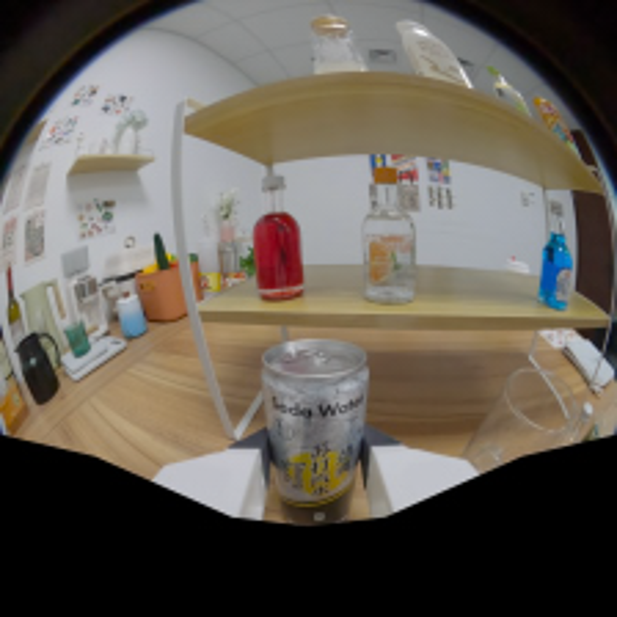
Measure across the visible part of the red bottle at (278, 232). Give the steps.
Physical size ≈ 3.4 cm
Edge pixels: (254, 232), (298, 232)
Size in the image = 298 − 254 = 44 px
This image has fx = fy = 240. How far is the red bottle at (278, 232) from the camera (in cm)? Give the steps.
Depth = focal length × physical size / size in the image = 240 × 3.4 / 44 = 18.5 cm
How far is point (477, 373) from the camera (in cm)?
30.4
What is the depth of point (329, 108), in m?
0.14
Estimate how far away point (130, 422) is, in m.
0.24
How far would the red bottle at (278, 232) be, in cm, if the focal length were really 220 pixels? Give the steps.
Depth = focal length × physical size / size in the image = 220 × 3.4 / 44 = 17.0 cm
